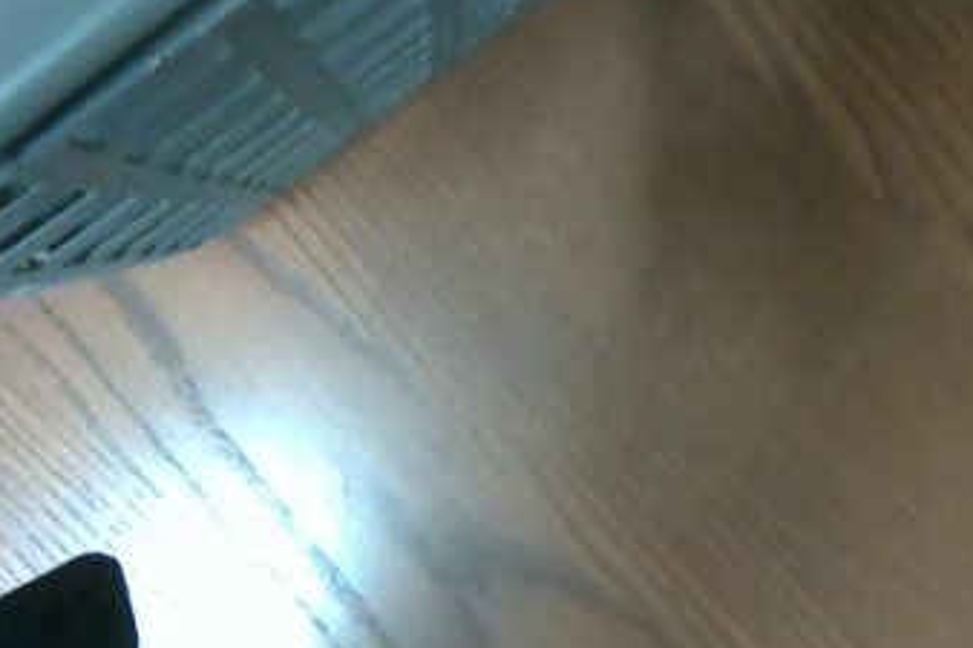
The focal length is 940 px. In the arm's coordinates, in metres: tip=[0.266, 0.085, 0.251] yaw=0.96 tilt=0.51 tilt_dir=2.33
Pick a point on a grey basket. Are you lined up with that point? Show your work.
Grey basket: pixel (93, 73)
Where the gripper would land: (494, 397)
Offset right in the image ≈ -0.044 m
Offset up in the image ≈ 0.051 m
Image right, in the arm's axes = (cos(yaw), sin(yaw)) = (cos(0.96), sin(0.96)) = (0.574, 0.819)
Image up, in the arm's axes = (-sin(yaw), cos(yaw)) = (-0.819, 0.574)
Move = offset right · image right + offset up · image up = -0.044 · (0.574, 0.819) + 0.051 · (-0.819, 0.574) = (-0.067, -0.007) m
Target = tip + move = (0.266, 0.085) + (-0.067, -0.007) = (0.199, 0.078) m
Length of the move = √((-0.067)² + (-0.007)²) = 0.067 m
Lined up (within 0.02 m)? 0.067 ≥ 0.02, so no
